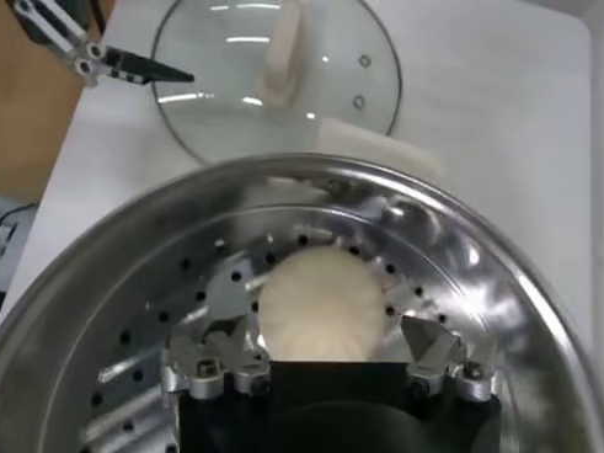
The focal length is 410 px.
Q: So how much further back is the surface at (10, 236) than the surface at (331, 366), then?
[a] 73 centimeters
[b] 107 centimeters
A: a
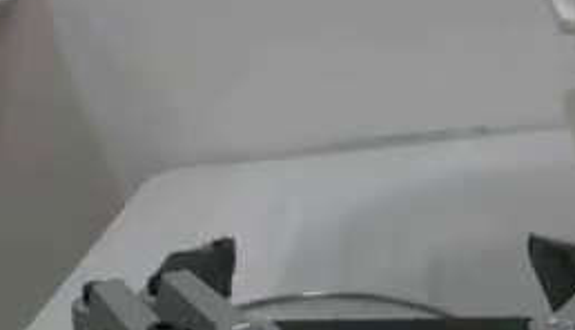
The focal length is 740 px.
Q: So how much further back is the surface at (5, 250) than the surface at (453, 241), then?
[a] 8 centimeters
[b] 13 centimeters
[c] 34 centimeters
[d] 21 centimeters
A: c
